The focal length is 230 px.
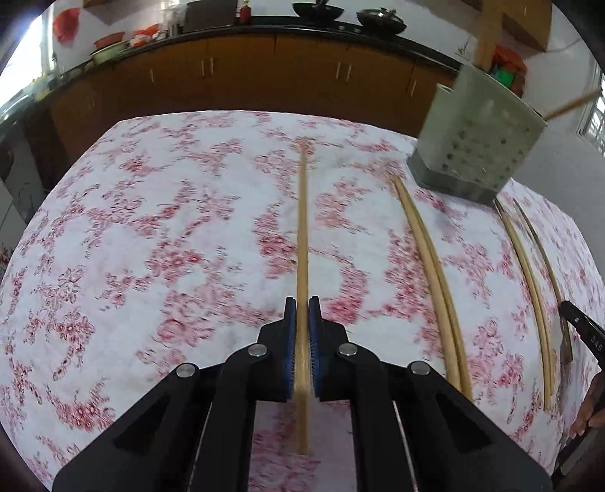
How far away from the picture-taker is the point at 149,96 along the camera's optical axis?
105.2 cm

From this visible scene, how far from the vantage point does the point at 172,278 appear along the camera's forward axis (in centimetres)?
13.2

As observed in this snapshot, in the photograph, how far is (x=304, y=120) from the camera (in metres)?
0.282

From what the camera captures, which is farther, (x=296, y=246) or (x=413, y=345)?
(x=296, y=246)

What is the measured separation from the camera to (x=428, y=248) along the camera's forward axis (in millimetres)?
168

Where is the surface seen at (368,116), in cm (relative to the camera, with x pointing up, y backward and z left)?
(77.0, -119.6, -39.9)

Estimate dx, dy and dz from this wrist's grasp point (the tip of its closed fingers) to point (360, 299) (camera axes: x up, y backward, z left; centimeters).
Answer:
(0.2, -0.9, -3.7)

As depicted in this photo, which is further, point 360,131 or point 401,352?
point 360,131

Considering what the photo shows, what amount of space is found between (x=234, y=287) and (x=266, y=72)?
1322 mm

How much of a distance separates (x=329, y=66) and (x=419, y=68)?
0.516 metres

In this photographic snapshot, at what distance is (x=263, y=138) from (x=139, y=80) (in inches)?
60.94

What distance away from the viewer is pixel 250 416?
0.052 meters

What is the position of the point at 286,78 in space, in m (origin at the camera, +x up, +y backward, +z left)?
(0.922, -1.042, 0.082)

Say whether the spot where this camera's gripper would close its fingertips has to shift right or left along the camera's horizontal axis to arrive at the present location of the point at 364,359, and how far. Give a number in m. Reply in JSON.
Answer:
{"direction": "right", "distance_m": 0.022}

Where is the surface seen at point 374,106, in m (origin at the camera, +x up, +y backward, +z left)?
(0.814, -1.139, -0.422)

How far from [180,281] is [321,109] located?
53.28 inches

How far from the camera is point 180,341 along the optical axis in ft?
0.362

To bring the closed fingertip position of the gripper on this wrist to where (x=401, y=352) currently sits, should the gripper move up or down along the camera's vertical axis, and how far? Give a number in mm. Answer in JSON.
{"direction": "down", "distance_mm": 29}

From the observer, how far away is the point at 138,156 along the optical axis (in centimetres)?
20.9

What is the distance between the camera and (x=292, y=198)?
0.611 ft

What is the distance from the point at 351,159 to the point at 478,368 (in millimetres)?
227

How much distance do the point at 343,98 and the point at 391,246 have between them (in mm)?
1282

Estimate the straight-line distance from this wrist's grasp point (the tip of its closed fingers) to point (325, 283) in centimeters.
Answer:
2.3

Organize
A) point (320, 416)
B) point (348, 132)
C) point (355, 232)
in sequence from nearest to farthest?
point (320, 416) < point (355, 232) < point (348, 132)

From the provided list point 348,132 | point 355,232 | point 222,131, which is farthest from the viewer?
point 348,132

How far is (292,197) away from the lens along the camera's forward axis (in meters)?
0.187

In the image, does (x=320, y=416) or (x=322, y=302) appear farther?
(x=322, y=302)
